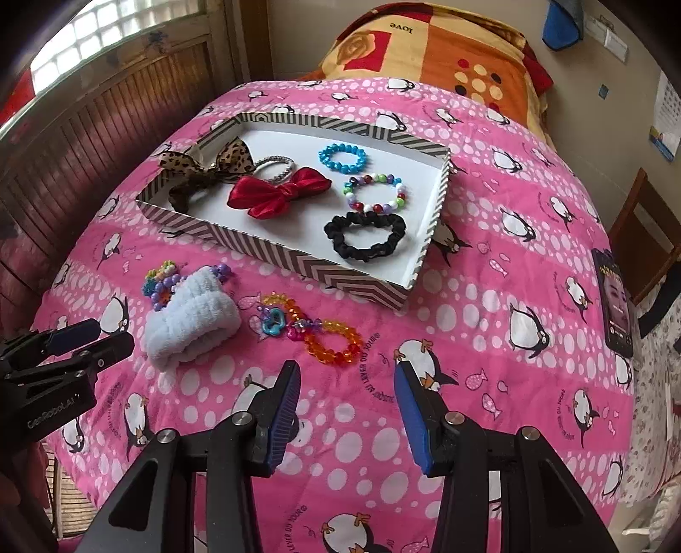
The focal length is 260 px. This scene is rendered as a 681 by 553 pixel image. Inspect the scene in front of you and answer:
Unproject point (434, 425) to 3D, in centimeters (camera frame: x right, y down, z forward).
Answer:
(2.9, 3.9, 7.3)

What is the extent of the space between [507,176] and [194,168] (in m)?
0.437

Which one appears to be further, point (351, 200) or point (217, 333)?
point (351, 200)

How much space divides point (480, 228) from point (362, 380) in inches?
8.25

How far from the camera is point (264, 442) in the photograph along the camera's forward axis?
0.227ft

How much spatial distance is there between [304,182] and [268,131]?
199mm

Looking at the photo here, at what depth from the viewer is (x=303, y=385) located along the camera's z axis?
0.593 feet

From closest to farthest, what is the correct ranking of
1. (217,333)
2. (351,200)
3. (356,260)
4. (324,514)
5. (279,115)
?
1. (324,514)
2. (217,333)
3. (356,260)
4. (351,200)
5. (279,115)

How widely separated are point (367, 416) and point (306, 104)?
0.490 metres

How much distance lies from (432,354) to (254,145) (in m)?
0.361

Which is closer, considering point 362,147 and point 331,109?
point 362,147

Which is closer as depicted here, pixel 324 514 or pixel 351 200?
pixel 324 514

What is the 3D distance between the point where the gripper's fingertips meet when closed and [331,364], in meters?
0.061

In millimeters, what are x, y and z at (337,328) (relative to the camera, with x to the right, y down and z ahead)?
(-4, 20, 200)

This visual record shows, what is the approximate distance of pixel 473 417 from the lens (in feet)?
0.550

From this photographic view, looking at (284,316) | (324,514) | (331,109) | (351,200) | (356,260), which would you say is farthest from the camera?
(331,109)

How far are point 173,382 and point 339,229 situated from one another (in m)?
0.198

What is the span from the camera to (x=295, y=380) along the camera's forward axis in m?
0.110

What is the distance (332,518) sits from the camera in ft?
0.442

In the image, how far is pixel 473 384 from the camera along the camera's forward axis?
0.592ft

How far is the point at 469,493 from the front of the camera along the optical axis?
46 mm

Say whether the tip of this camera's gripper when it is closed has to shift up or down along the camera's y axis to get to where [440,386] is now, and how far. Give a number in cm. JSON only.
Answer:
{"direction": "down", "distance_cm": 2.7}

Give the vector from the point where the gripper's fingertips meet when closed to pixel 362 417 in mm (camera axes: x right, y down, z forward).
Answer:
(12, 44, 42)

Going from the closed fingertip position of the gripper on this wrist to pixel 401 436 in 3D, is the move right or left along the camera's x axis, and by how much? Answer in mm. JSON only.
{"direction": "right", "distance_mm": 40}

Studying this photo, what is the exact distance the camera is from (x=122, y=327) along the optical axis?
0.637ft

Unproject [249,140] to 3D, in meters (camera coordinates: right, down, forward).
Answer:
(-0.145, -0.250, 0.331)

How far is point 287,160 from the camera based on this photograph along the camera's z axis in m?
0.293
